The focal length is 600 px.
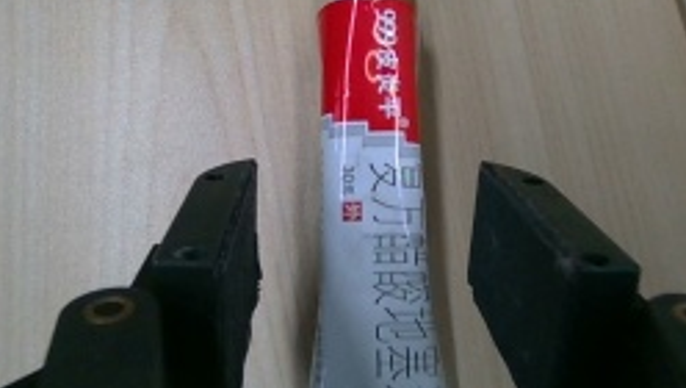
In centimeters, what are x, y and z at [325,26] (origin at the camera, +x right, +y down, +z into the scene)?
(-0.4, -3.5, 12.2)

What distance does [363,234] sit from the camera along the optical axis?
0.116 m

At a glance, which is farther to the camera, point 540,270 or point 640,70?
point 640,70

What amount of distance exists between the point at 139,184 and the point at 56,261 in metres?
0.025

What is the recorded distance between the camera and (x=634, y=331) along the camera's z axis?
0.232 ft

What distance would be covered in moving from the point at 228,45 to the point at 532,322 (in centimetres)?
9.6

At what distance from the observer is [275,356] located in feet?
0.419

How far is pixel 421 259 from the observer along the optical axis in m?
0.116

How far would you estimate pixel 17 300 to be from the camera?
13.0 cm

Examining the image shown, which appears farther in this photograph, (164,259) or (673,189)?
(673,189)

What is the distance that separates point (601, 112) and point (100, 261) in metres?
0.117

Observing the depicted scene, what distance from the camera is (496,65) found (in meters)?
0.140

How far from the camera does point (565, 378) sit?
2.92 inches

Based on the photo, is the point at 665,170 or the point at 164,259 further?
the point at 665,170

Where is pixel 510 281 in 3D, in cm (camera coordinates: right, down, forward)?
(2.3, 1.2, 8.6)

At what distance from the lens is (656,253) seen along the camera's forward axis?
0.431 feet

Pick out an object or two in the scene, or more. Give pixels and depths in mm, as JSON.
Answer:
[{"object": "tube", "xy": [366, 175], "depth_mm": 116}]

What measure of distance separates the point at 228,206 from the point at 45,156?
76 millimetres
